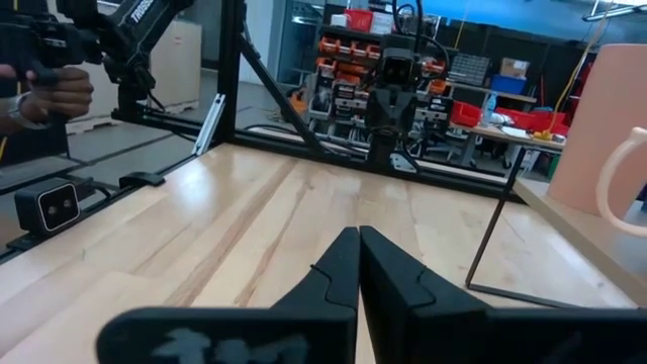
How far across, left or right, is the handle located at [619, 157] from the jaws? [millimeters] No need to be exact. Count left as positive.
-155
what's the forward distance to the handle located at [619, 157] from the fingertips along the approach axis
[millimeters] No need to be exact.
80
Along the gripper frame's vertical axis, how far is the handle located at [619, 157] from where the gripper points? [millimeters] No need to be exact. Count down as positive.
-6
